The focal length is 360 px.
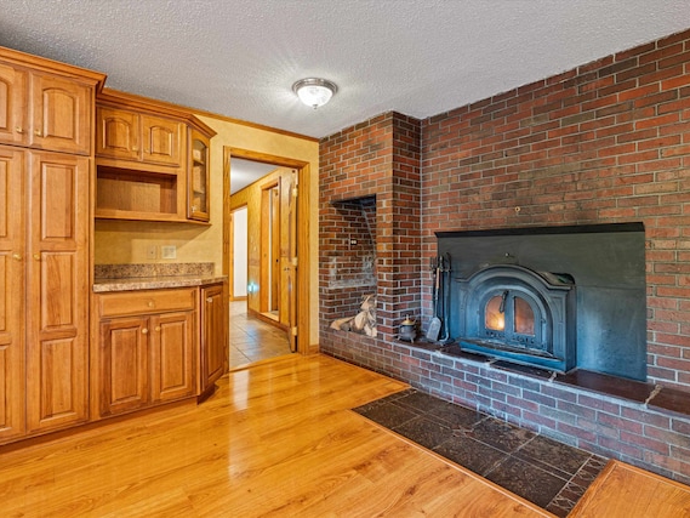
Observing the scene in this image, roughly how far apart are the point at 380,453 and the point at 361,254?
2.48 m

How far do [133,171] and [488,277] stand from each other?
290 cm

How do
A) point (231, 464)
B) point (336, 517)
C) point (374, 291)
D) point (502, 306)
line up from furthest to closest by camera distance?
point (374, 291)
point (502, 306)
point (231, 464)
point (336, 517)

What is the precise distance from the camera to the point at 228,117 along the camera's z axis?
334 centimetres

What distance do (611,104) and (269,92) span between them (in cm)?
239

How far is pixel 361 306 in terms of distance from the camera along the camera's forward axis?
12.8ft

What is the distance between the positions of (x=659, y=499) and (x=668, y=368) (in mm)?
769

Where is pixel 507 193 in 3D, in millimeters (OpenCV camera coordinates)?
(1285, -519, 2878)

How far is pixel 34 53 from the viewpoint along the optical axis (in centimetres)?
226

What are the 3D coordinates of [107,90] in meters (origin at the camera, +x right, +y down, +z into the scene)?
(-1.83, -1.30, 2.70)

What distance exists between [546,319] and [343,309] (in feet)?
6.82

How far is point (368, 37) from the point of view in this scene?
2128 millimetres

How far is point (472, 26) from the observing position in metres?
2.03

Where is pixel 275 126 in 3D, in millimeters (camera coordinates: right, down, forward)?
(-711, -1350, 3637)

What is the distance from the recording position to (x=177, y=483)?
5.69 ft

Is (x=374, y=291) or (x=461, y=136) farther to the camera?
(x=374, y=291)

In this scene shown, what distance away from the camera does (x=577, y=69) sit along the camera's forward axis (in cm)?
248

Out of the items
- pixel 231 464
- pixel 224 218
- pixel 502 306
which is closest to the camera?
pixel 231 464

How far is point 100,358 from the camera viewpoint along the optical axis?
2.19 metres

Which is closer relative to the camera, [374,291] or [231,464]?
[231,464]

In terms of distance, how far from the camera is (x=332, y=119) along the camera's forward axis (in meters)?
3.48

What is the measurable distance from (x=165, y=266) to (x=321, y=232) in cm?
165

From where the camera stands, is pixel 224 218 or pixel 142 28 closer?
pixel 142 28
